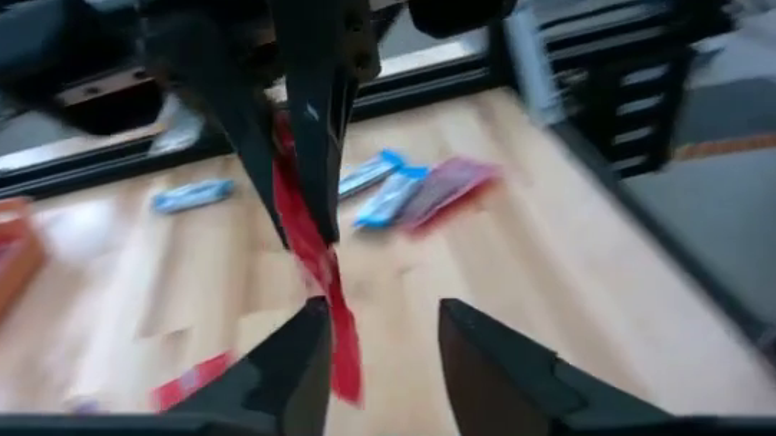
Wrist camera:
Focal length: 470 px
tool tip to the red packet at (459, 175) along axis ... 13.3 inches
sideways alignment to the red packet at (459, 175) ... right: 3.9 inches
